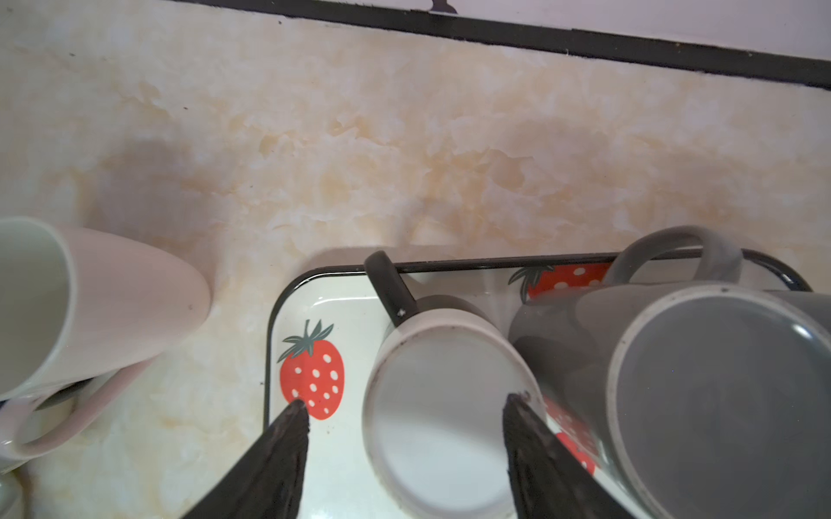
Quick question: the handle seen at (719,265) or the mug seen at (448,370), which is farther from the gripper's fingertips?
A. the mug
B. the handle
B

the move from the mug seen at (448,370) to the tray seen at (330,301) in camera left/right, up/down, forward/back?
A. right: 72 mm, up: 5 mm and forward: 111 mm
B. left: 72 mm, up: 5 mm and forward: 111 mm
B

